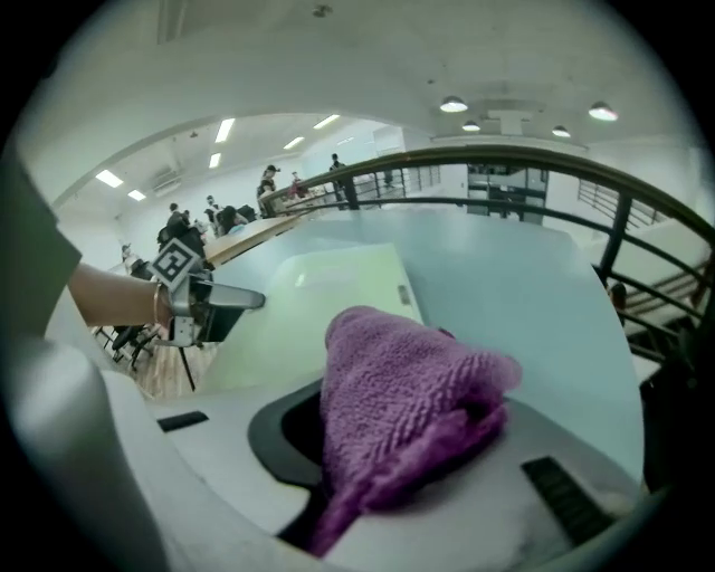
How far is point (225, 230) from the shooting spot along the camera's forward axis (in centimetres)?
192.4

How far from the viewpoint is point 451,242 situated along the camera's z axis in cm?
40.6

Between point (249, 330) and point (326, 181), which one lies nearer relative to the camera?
point (249, 330)

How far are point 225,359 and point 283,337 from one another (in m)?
0.077

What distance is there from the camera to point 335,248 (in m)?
0.537

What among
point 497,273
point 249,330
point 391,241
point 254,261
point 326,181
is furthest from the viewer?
point 326,181

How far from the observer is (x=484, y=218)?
0.521m

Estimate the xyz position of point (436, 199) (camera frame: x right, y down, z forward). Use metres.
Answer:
(0.400, -0.418, 0.759)

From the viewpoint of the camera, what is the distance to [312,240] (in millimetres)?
660

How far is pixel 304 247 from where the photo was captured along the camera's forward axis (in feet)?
1.995

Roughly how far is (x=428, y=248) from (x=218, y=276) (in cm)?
75.7

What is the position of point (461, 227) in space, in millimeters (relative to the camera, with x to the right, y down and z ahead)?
(340, -177, 483)

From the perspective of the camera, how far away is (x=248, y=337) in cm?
16.8

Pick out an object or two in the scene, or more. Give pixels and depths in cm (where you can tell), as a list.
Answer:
- bunched cloth [402, 391]
- folder [324, 302]: 19.3 cm

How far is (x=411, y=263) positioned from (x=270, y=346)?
312mm

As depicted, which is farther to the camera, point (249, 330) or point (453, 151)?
point (453, 151)

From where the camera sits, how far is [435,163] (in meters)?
0.652

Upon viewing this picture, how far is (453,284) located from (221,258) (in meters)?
1.395
